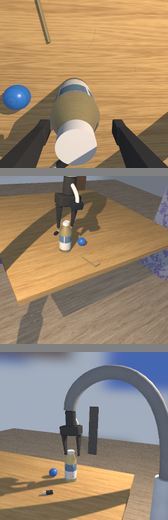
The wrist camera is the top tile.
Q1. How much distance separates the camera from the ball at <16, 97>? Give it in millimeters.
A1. Approx. 180 mm

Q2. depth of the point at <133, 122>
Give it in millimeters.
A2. Approx. 249 mm

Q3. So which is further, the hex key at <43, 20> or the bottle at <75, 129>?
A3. The hex key

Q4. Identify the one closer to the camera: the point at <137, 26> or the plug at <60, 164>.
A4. The point at <137, 26>

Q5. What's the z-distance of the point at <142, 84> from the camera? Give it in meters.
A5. Approx. 0.232 m

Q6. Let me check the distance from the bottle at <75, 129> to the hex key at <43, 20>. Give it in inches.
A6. Approx. 6.8 in

